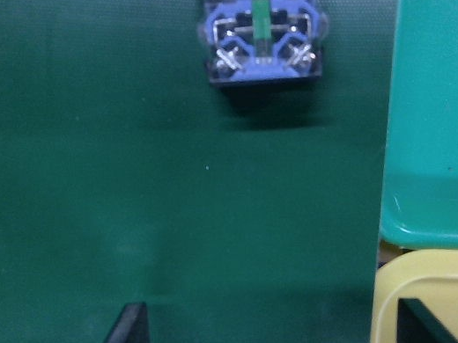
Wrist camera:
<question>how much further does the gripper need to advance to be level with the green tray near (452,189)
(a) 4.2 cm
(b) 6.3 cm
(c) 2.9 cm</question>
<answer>b</answer>
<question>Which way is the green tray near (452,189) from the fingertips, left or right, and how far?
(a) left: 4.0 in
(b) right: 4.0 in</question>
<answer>b</answer>
